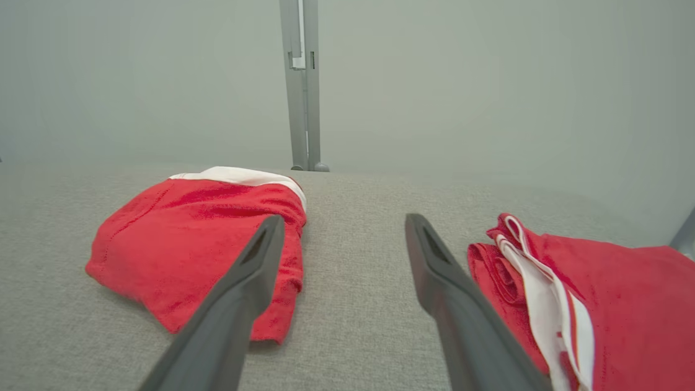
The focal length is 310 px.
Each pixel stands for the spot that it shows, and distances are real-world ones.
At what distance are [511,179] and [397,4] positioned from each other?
1.535ft

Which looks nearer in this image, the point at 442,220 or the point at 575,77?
the point at 442,220

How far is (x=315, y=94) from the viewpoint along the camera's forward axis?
27.50 inches

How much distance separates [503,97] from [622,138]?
0.922 ft

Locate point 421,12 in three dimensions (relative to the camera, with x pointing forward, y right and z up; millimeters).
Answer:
(602, 145, 357)

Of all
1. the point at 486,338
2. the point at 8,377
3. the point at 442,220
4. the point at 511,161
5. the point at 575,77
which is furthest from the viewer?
the point at 511,161

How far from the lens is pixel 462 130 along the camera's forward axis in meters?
0.71

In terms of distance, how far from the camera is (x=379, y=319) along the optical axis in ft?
0.75

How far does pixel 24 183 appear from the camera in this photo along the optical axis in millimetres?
412

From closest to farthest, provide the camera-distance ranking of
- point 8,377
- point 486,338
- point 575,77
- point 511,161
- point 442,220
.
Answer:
1. point 486,338
2. point 8,377
3. point 442,220
4. point 575,77
5. point 511,161

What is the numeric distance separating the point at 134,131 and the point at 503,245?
0.90 m

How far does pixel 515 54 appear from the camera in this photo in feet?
2.04

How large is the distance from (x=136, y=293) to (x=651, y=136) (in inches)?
37.27

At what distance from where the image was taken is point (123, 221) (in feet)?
0.82

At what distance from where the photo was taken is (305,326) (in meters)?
0.22

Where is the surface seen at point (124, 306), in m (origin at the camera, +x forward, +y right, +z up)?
(0.226, -0.173, -0.086)

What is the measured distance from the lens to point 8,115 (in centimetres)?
80.8

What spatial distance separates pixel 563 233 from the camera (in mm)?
340

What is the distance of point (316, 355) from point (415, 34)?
622 millimetres

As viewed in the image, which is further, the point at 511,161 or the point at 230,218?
the point at 511,161

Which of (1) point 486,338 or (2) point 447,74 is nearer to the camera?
(1) point 486,338

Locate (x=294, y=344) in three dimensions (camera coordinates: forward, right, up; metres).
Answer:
(0.209, -0.036, -0.103)

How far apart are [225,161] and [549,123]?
774 millimetres
